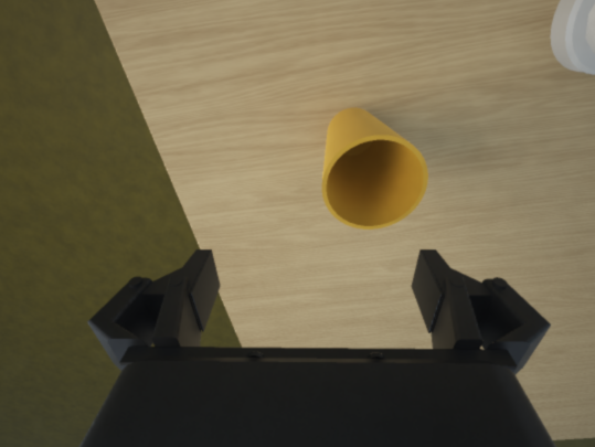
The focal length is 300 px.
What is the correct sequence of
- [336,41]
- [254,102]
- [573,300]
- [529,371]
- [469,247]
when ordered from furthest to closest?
[529,371], [573,300], [469,247], [254,102], [336,41]

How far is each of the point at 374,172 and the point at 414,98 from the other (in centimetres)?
8.2

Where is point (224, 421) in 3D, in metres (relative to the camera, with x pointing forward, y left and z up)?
(0.070, 0.016, -0.045)

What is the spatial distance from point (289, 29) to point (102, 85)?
1.14m

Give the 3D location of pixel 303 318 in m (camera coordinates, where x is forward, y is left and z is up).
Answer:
(0.450, -0.010, -0.142)

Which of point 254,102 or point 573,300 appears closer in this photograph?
point 254,102

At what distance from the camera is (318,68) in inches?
10.11

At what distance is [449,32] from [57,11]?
1.25m

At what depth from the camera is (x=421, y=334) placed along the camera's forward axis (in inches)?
18.38

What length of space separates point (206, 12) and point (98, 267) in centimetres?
170.0

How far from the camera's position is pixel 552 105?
0.27 metres

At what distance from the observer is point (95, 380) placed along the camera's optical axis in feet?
7.27

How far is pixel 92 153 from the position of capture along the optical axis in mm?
1230

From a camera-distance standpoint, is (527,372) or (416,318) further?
(527,372)

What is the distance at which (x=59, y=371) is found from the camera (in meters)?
2.16

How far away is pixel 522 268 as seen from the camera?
0.38m

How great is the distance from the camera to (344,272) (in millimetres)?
394
